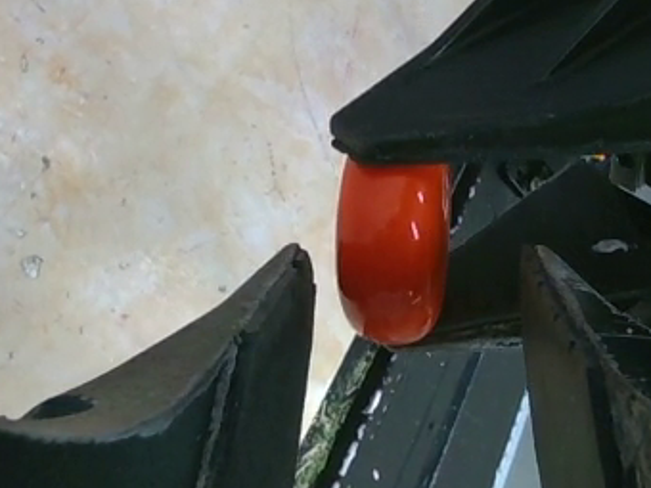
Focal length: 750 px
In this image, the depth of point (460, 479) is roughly 18.4 inches.
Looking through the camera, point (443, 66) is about 5.6 inches away.
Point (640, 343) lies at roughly 3.7 inches from the camera.
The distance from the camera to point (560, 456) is 4.2 inches.
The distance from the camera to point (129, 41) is 14.0 inches.
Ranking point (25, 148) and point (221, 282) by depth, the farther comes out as point (221, 282).
